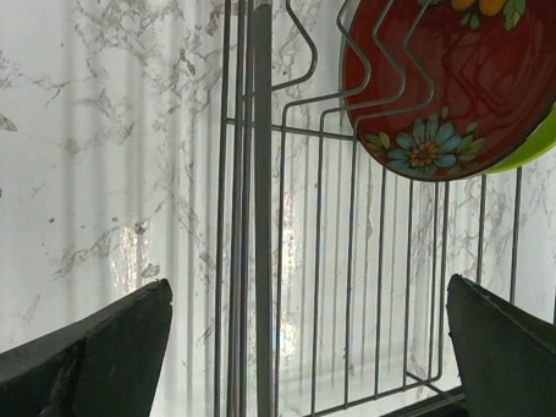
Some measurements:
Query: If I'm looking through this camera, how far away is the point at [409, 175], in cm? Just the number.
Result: 29
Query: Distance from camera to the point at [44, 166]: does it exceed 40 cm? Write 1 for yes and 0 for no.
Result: 0
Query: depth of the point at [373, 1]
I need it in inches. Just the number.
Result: 13
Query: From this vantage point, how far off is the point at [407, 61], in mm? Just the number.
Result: 308
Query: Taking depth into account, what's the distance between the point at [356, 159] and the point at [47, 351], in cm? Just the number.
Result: 29
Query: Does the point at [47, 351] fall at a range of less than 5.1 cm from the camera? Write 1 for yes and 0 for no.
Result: 0
